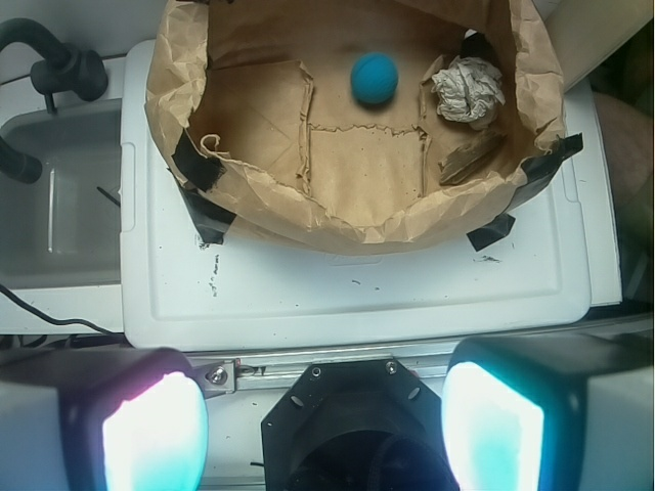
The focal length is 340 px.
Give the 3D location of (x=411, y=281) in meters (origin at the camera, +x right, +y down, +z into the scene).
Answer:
(0.087, 0.027, 0.290)

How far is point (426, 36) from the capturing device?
0.967 ft

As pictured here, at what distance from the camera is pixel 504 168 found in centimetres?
27.6

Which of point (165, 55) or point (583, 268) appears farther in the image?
point (583, 268)

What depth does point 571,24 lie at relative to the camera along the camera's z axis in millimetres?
262

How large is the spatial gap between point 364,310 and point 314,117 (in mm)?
178

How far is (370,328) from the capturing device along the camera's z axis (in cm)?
28.7

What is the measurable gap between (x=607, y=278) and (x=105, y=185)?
1.553ft

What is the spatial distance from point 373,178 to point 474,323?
0.502ft

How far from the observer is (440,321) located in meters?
0.286

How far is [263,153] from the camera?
0.299 metres

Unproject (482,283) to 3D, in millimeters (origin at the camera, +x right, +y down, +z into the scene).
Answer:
(149, 29, 288)

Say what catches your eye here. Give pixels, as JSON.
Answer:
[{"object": "bag", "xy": [246, 194]}]

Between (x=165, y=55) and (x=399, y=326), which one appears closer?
(x=165, y=55)

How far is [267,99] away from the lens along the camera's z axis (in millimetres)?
303

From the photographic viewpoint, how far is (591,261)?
0.289 metres

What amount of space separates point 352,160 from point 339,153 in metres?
0.013
